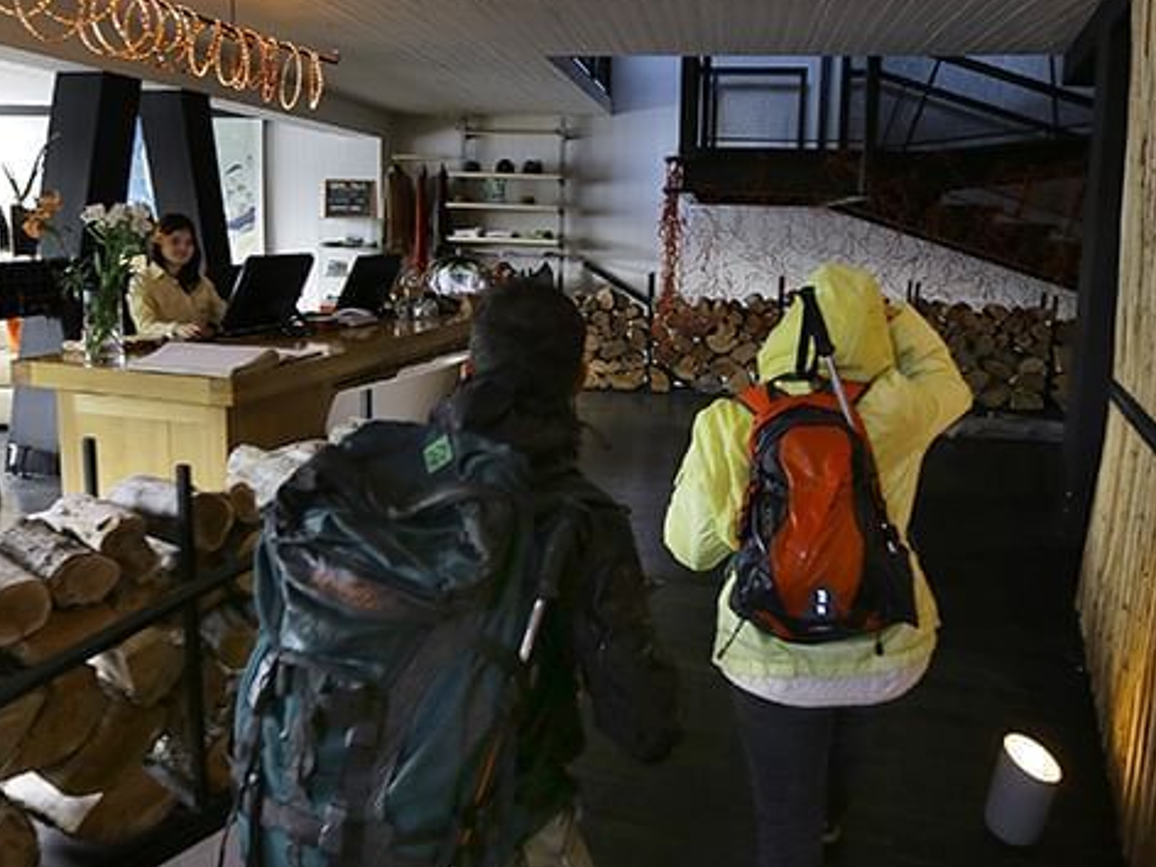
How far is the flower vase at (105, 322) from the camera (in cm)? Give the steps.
Opposite edges: (102, 287), (101, 366)
Actual span ≈ 33.1 cm
Apparent span = √((102 − 101)² + (366 − 287)²) = 79 px
Focal length ≈ 980 px
Distance from the camera = focal length × actual span / apparent span = 980 × 33.1 / 79 = 410.6 cm
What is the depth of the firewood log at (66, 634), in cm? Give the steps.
Opposite edges: (15, 656), (112, 604)
Actual span ≈ 20.2 cm
Apparent span = √((112 − 15)² + (656 − 604)²) = 110 px
Distance from the camera = focal length × actual span / apparent span = 980 × 20.2 / 110 = 180.0 cm
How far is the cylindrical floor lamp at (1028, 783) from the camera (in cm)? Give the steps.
Opposite edges: (1037, 740), (1003, 844)
Actual span ≈ 27.0 cm
Apparent span = √((1037 − 1003)² + (844 − 740)²) = 109 px
Distance from the camera = focal length × actual span / apparent span = 980 × 27.0 / 109 = 242.8 cm
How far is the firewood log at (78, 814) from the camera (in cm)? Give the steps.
Opposite edges: (8, 799), (172, 787)
Actual span ≈ 32.0 cm
Apparent span = √((172 − 8)² + (799 − 787)²) = 164 px
Distance from the camera = focal length × actual span / apparent span = 980 × 32.0 / 164 = 191.2 cm
